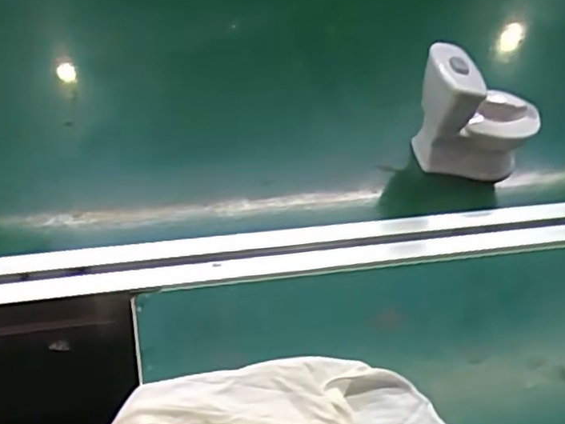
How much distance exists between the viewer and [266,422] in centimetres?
36.3

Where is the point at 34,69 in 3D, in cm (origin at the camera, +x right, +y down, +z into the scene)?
(-36.4, -21.0, 90.8)

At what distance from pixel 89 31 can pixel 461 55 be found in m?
0.542

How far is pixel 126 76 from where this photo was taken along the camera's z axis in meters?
0.922

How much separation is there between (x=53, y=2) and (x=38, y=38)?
0.077 metres

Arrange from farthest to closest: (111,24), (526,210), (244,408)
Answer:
(111,24), (526,210), (244,408)

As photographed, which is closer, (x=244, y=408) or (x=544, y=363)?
(x=244, y=408)

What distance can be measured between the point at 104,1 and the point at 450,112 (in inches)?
19.31

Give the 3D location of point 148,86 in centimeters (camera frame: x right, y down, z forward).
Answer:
(-20.2, -19.0, 94.0)

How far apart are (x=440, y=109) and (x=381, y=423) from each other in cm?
25.9

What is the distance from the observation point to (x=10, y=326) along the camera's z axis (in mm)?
408

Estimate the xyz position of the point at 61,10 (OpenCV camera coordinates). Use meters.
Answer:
(-0.288, -0.263, 0.807)

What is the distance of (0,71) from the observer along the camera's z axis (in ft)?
3.039

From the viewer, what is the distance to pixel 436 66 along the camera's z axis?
0.512m

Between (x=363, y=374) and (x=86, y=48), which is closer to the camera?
(x=363, y=374)

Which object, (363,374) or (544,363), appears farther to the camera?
(544,363)

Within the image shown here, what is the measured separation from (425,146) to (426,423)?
25.0 cm

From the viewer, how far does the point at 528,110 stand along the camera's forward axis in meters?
0.542

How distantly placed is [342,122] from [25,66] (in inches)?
24.09

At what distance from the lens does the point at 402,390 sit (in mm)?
393

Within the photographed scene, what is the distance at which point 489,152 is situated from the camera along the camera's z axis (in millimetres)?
542

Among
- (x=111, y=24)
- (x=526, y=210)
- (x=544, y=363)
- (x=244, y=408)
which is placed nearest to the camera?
(x=244, y=408)

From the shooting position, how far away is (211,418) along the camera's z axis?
361mm
